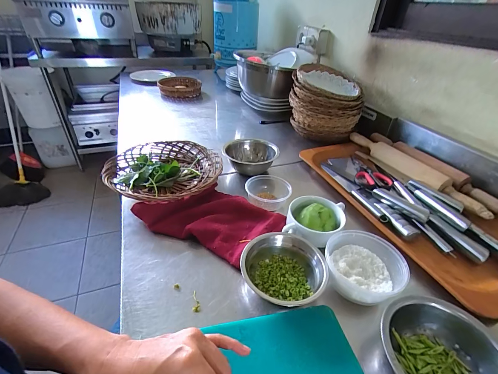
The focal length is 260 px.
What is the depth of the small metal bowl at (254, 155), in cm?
66.4
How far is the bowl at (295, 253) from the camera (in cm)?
39.7
